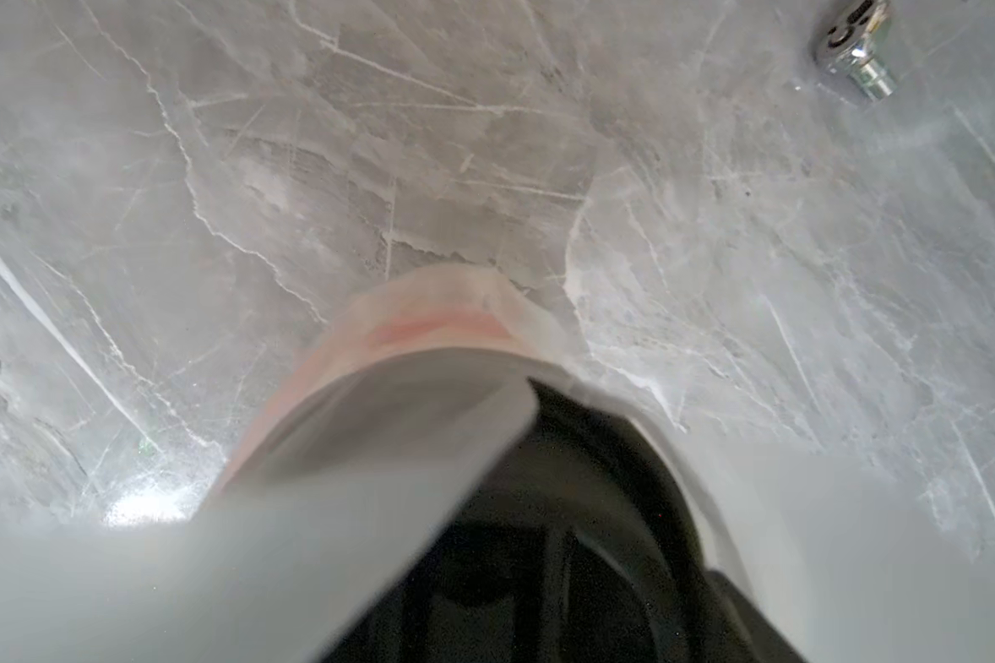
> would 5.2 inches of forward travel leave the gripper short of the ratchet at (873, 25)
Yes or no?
Yes
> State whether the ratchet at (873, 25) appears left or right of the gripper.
Right
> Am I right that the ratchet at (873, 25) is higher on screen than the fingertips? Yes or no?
Yes
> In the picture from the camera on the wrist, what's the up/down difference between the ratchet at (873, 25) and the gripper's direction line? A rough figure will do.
Up: 3 inches
